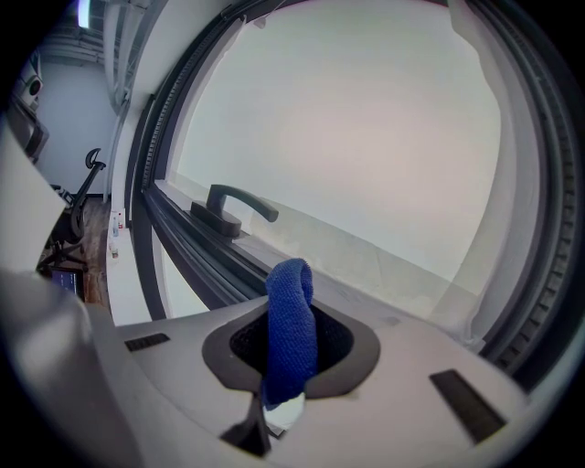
How far is the folded blue cloth at (x=291, y=293) located from the surface at (x=411, y=288) (m)? No need to be exact. Tell me briefly.
Answer:
roughly 0.13 m
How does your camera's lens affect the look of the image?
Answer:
It gives a strong fisheye effect, with curved lines and dark, rounded corners.
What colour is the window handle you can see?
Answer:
The window handle is dark grey or black.
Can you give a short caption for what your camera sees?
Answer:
Folded blue cloth in front of a window
Looking at this photo, what's the depth of the folded blue cloth at (x=291, y=293) (m)? No need to be exact. Tell me briefly.
Answer:
Around 0.07 m.
I want to know how far the surface at (x=398, y=166) is from the camera. Measure in m. No need to be exact. Tell me briefly.
Answer:
Approximately 0.11 m.
Is the surface at (x=377, y=278) less than 0.06 m out from the lens?
Answer:
no
